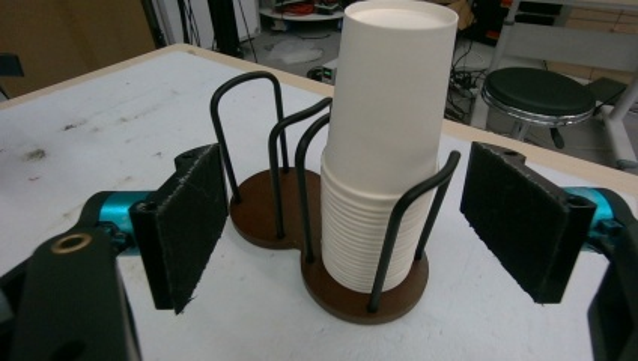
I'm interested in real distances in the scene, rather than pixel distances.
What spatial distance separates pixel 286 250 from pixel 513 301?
191mm

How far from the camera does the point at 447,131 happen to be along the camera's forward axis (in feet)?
1.45

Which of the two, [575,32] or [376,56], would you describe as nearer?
[376,56]

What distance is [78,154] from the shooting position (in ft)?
1.36

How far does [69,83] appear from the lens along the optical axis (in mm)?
616

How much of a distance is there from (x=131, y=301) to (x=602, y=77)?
263.0 centimetres

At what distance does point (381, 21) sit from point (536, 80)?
3.734 ft

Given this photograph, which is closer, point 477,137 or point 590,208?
point 590,208

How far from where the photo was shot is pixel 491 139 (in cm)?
43.0

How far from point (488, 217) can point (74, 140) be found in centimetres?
51.4

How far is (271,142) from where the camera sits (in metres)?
0.23

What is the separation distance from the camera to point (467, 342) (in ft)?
0.77

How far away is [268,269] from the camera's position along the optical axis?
28.2 centimetres

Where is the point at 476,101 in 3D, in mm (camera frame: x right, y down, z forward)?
(862, -434, 1770)

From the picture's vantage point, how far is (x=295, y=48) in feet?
8.47

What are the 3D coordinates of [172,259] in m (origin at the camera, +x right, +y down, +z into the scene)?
(-0.034, 0.018, 0.076)

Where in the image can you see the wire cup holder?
[286,203]

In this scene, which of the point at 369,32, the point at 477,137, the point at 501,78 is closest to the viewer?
the point at 369,32
